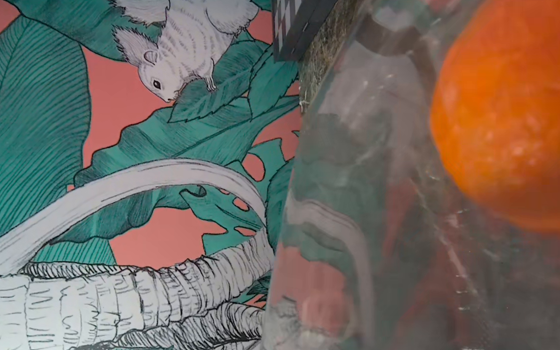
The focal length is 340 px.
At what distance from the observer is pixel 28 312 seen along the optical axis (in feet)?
1.62

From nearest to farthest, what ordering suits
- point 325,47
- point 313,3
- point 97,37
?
point 313,3 → point 325,47 → point 97,37

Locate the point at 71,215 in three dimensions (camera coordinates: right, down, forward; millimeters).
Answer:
(-337, 62, 521)

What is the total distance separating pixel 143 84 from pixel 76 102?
110 mm

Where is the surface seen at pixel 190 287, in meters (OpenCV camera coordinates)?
(-0.149, 0.175, 0.537)

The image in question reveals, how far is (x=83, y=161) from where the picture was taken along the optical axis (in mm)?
534

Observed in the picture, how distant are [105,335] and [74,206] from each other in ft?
0.66

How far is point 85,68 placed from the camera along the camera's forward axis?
1.809 feet

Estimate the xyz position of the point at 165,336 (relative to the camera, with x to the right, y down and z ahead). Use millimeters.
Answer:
(-190, 249, 524)

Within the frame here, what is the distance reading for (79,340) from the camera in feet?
1.65

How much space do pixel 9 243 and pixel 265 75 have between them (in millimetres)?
486

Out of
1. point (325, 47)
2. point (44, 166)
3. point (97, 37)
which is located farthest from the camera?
point (97, 37)

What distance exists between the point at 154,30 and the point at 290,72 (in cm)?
23.4

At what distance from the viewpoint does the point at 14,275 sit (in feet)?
1.63

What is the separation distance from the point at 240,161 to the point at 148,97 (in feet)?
0.59

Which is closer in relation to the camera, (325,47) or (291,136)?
(325,47)

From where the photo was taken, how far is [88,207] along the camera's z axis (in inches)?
20.71

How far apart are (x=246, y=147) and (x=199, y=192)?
10.6 centimetres

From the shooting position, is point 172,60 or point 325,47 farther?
point 172,60

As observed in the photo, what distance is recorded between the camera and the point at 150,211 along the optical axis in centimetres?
54.0

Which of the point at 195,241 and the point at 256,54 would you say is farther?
the point at 256,54

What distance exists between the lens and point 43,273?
0.50m

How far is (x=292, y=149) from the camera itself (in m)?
0.59
